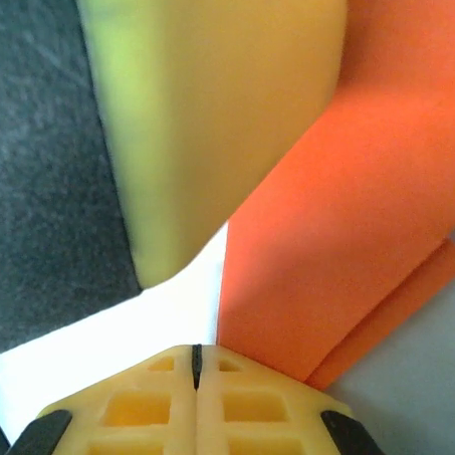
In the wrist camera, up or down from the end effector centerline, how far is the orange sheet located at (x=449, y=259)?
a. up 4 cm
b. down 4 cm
a.
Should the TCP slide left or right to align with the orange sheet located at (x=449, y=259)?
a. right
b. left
a.
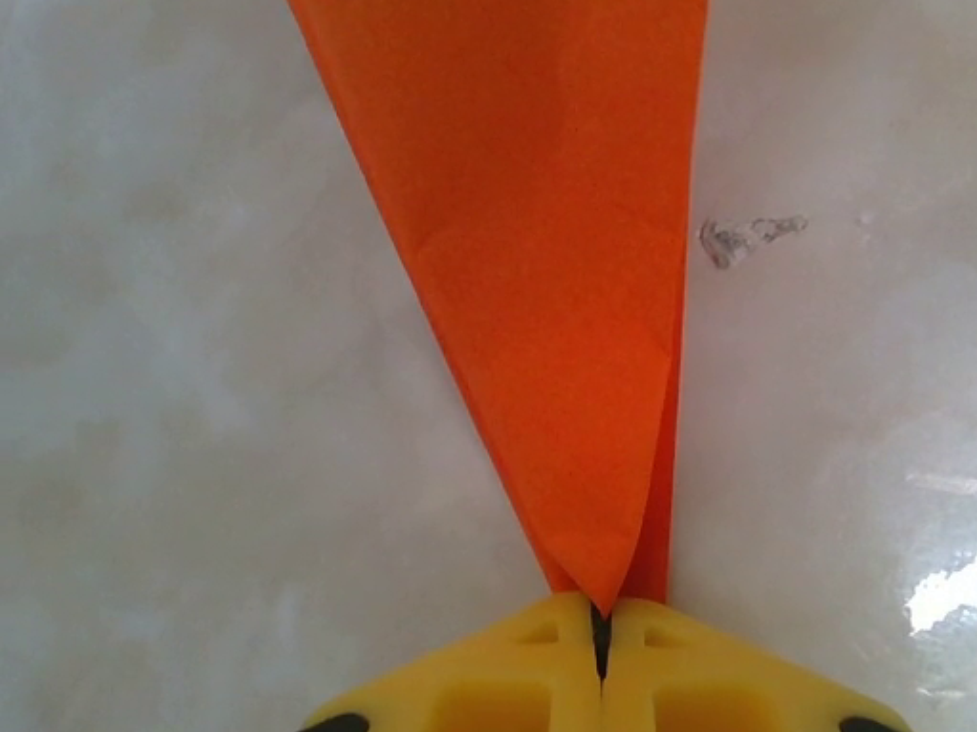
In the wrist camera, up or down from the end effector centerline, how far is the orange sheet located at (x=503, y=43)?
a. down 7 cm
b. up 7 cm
b.
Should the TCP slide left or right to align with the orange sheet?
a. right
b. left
b.
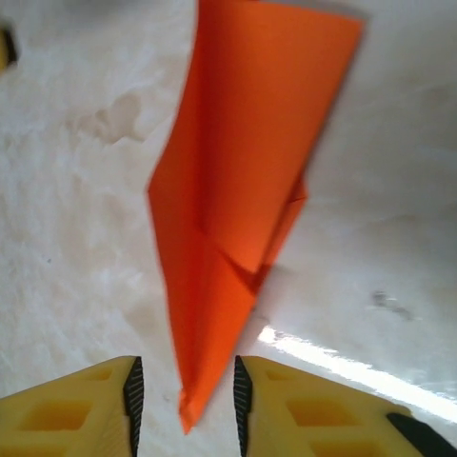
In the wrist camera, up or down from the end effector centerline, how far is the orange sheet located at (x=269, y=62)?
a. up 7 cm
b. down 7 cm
a.
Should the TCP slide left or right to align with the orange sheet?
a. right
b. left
a.
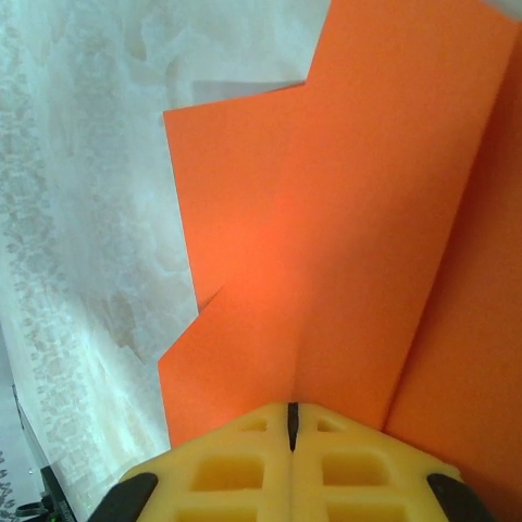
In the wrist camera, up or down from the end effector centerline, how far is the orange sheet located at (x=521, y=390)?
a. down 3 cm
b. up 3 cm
b.
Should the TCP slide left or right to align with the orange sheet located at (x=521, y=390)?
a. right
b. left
a.
